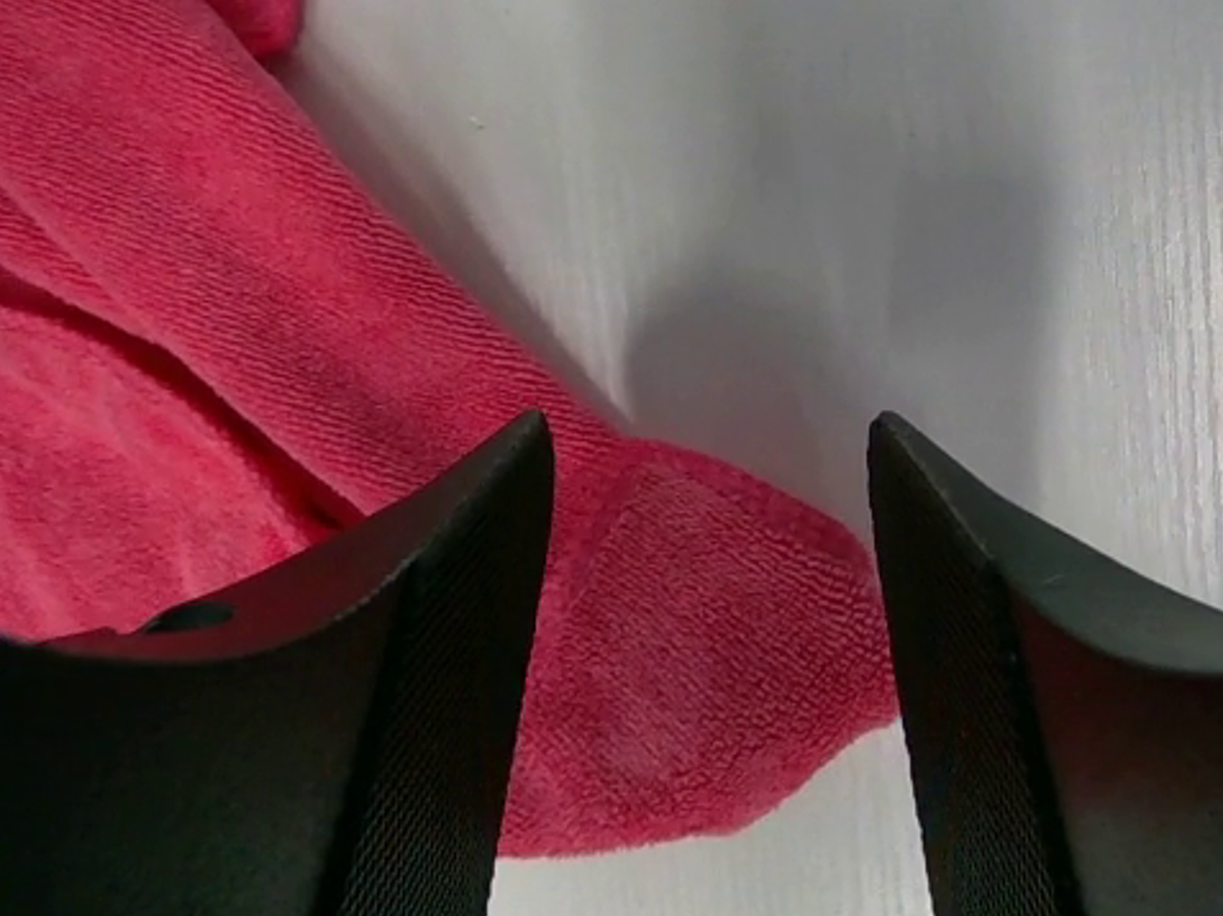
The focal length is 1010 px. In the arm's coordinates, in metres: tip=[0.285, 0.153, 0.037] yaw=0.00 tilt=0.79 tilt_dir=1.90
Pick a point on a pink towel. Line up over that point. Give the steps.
Pink towel: pixel (178, 357)
Going straight down, the gripper lands at: (751, 393)
Offset right in the image ≈ -0.093 m
Offset up in the image ≈ 0.007 m
Image right, in the arm's axes = (cos(yaw), sin(yaw)) = (cos(0.00), sin(0.00)) = (1.000, 0.000)
Image up, in the arm's axes = (-sin(yaw), cos(yaw)) = (0.000, 1.000)
Move = offset right · image right + offset up · image up = -0.093 · (1.000, 0.000) + 0.007 · (0.000, 1.000) = (-0.093, 0.007) m
New position = tip + move = (0.285, 0.153) + (-0.093, 0.007) = (0.192, 0.160) m
Distance to move = √((-0.093)² + 0.007²) = 0.093 m
Lined up before the move (within 0.02 m)? 0.093 ≥ 0.02, so no
